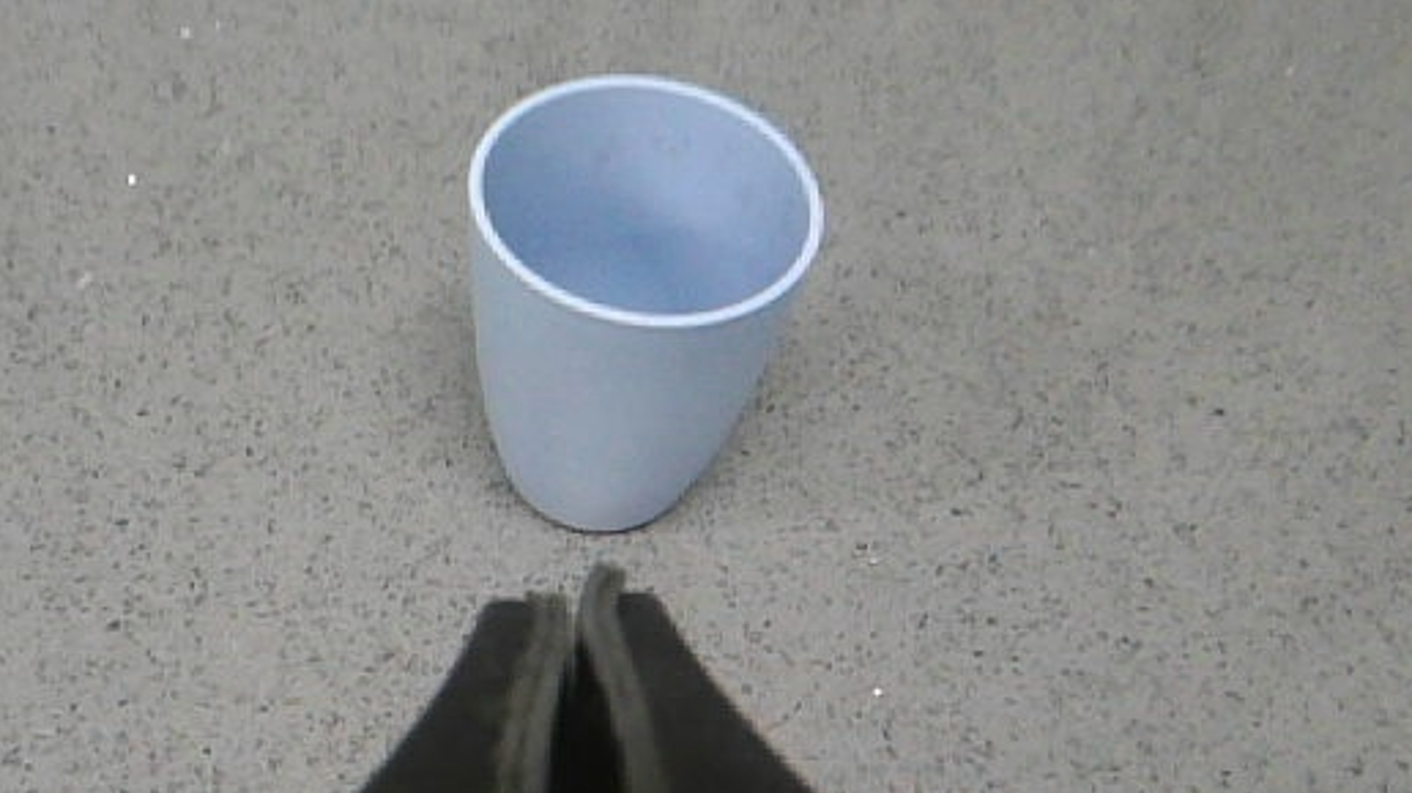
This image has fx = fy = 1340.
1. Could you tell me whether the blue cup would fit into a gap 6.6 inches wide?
yes
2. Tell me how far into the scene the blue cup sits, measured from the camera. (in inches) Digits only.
13.6
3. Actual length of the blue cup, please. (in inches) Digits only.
4.5
